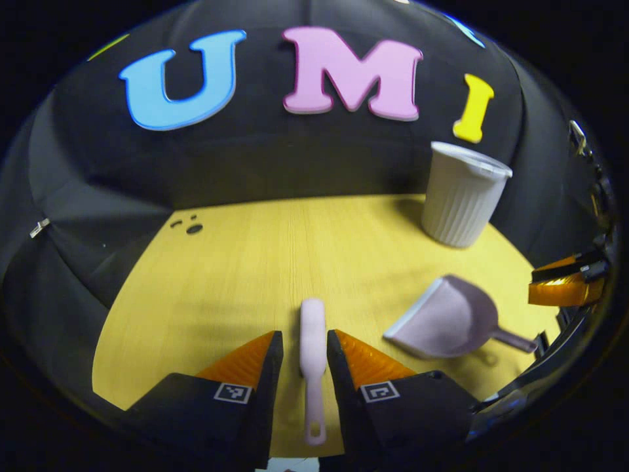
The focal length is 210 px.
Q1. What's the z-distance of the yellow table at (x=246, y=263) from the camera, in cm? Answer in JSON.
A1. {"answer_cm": 44}

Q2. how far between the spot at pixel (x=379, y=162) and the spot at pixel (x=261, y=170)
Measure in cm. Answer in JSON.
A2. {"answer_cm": 33}

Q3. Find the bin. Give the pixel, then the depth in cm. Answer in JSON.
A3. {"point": [462, 196], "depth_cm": 37}

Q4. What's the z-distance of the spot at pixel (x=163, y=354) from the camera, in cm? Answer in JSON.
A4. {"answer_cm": 24}

